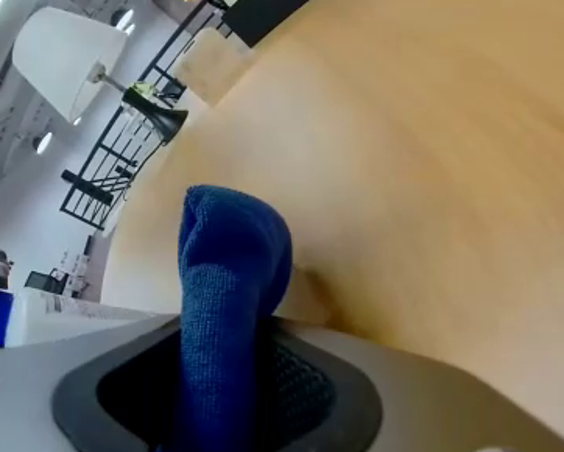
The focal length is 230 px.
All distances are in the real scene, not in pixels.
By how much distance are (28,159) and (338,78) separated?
17.698 ft

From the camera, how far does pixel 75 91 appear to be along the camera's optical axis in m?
0.25

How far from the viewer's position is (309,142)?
16.6 cm

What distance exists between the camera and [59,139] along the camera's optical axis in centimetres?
303.2

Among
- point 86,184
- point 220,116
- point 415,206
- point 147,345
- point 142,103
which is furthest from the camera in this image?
point 86,184

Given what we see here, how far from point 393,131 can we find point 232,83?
30.5 centimetres

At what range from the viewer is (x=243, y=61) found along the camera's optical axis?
352 mm

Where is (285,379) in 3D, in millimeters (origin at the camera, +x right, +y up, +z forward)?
(4, -56, 81)

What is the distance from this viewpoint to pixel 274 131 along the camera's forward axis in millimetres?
200

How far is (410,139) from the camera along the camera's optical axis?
11.8 cm

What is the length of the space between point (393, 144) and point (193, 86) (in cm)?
39.5

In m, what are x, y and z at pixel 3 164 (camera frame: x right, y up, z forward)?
(-4.965, 1.012, 2.317)

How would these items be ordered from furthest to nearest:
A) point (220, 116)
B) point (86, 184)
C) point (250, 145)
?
point (86, 184) → point (220, 116) → point (250, 145)

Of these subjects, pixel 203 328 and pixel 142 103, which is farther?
pixel 142 103

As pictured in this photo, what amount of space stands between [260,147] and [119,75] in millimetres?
4663

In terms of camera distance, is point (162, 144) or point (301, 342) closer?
point (301, 342)

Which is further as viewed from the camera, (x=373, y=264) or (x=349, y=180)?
(x=349, y=180)

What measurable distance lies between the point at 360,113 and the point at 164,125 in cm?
42.2

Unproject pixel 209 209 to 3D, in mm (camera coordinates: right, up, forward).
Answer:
(-29, 6, 91)

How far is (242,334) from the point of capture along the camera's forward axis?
0.08m

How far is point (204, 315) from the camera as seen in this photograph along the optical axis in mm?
78

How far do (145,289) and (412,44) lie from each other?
327 mm

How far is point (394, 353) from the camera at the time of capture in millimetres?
77
